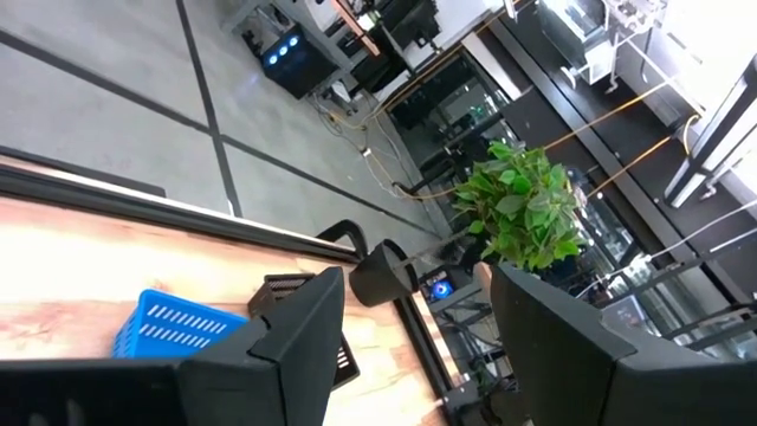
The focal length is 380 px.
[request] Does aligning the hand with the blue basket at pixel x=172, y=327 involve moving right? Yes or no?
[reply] No.
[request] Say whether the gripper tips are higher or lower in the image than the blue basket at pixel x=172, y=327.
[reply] Higher.
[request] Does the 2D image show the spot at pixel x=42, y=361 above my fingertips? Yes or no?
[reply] No.
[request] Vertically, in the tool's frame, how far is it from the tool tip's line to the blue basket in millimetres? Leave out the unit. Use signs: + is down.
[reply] 163
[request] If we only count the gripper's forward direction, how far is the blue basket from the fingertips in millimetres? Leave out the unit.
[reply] 202
